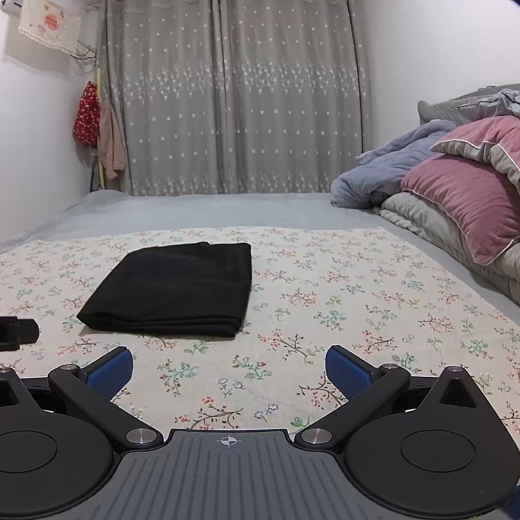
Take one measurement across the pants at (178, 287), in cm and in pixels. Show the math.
Physical size ≈ 22.5 cm
Edge pixels: (99, 285), (251, 290)
Apparent size = √((251 - 99)² + (290 - 285)²) = 152 px
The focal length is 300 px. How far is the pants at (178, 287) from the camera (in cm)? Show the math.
Distance = focal length · physical size / apparent size = 300 · 22.5 / 152 = 44.4 cm
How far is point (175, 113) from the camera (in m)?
2.175
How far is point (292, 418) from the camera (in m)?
0.223
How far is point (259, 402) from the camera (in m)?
0.241
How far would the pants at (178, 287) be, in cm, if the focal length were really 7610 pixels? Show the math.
Distance = focal length · physical size / apparent size = 7610 · 22.5 / 152 = 1126.5 cm
